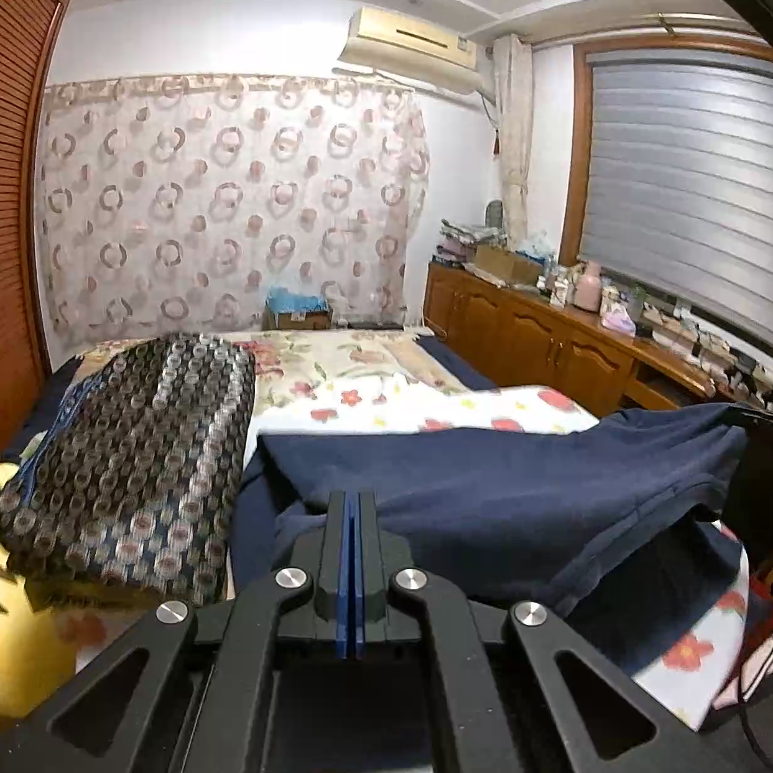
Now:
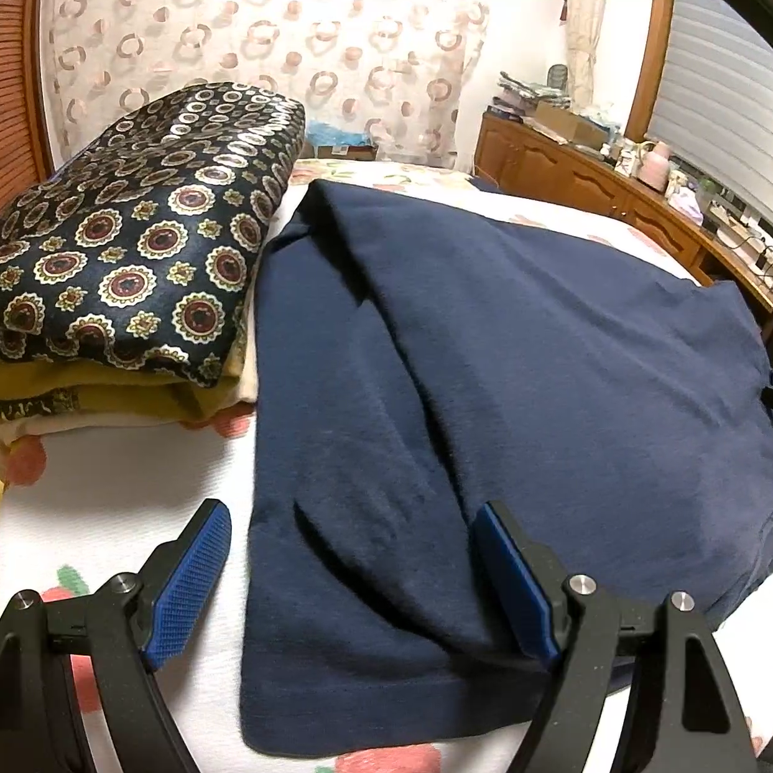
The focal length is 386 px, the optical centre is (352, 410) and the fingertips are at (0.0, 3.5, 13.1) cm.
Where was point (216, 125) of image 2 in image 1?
[190, 390]
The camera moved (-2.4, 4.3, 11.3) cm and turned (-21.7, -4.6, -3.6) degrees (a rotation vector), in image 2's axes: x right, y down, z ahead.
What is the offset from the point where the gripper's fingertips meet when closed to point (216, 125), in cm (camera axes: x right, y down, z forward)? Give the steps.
In image 1: (190, 390)
Lens distortion: too large to triangulate
Estimated depth ≈ 19.9 cm
Right of the camera ≈ -9.3 cm
Down from the camera ≈ -19.5 cm
From the fingertips = (right, down, depth) − fingertips = (-9.3, -19.5, 19.9) − (0.0, 3.5, 13.1) = (-9.3, -23.0, 6.8) cm
Between the fingers? no
